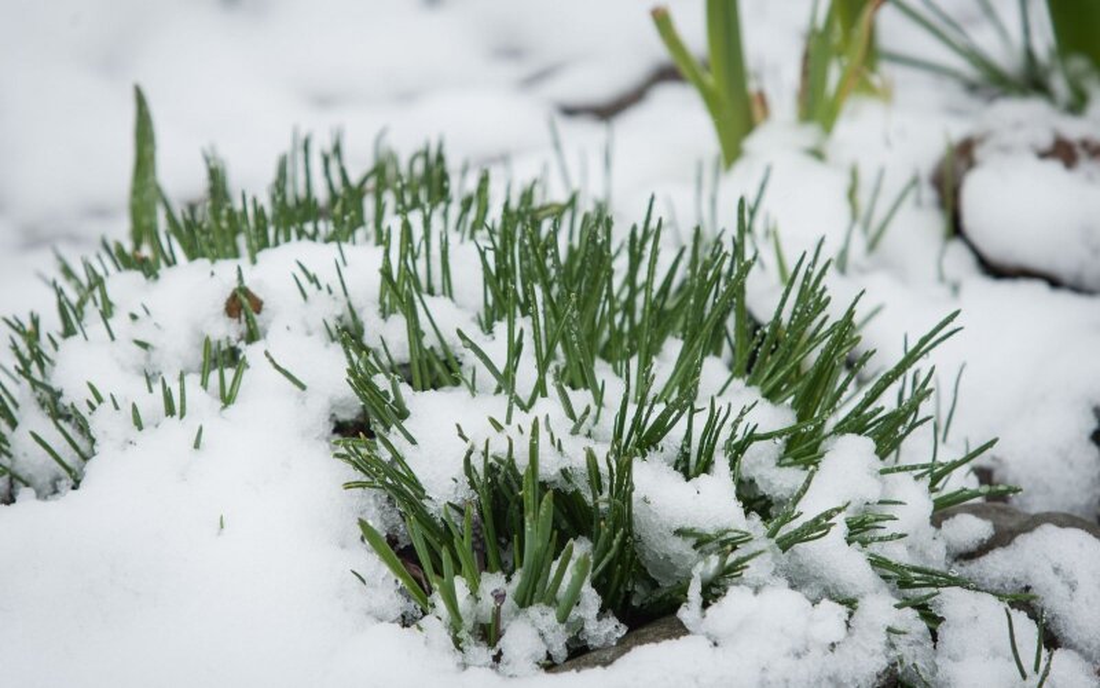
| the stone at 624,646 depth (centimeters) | 41.6 |
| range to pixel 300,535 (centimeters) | 44.5 |
